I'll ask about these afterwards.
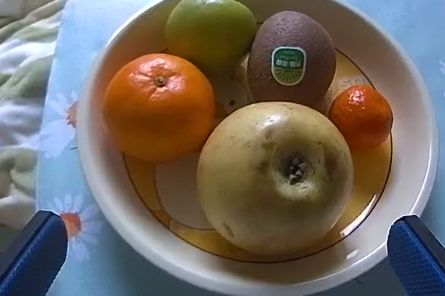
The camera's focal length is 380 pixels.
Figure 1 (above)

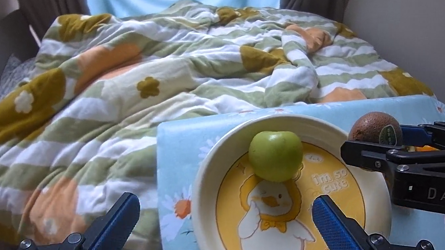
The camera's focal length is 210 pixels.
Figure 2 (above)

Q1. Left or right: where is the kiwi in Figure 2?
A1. right

